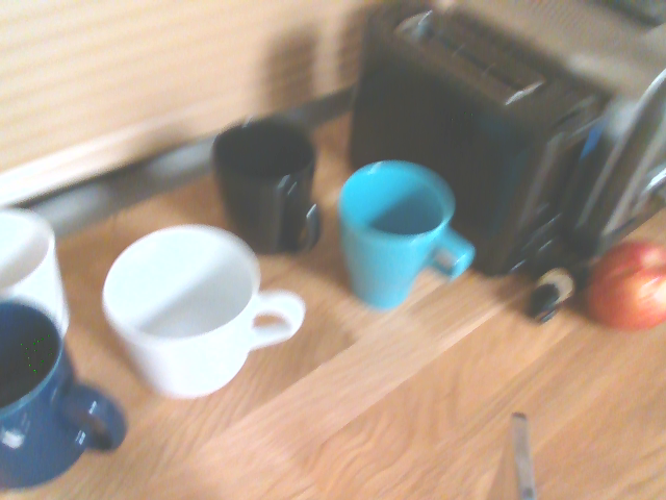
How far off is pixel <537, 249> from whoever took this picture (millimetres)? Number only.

545

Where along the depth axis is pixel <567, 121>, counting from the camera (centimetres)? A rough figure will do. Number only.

47

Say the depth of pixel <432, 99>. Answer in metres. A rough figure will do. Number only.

0.51

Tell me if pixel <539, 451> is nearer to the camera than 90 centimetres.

Yes.

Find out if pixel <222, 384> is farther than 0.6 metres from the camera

No.

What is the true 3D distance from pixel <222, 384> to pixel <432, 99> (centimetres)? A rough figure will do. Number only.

28

